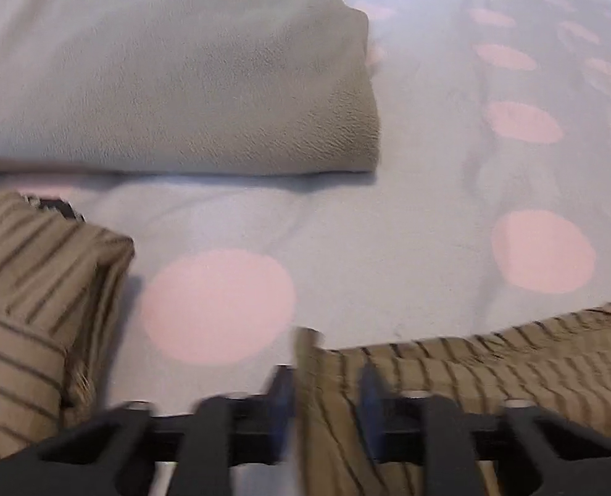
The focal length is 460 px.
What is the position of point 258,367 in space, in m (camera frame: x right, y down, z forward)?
(-0.022, 0.055, 0.209)

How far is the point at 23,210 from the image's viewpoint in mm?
194

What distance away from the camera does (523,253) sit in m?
0.266

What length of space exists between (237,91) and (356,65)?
8.3 centimetres

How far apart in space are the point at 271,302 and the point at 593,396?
0.536 feet

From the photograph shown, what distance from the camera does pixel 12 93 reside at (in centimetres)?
27.7

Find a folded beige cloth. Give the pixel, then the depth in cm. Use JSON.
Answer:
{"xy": [141, 70], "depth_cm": 28.4}

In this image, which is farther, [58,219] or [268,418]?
[58,219]

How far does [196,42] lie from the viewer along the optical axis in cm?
29.6

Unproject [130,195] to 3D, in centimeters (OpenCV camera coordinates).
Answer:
(-11.3, -3.5, 28.2)

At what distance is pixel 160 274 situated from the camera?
0.244 meters

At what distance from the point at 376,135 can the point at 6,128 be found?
0.257 metres

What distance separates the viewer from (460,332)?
0.226m

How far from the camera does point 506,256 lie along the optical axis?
0.264 metres

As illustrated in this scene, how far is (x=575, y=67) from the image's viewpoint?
47.8 centimetres

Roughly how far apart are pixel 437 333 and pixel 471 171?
14.5 centimetres

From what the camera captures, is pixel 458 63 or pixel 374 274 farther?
pixel 458 63
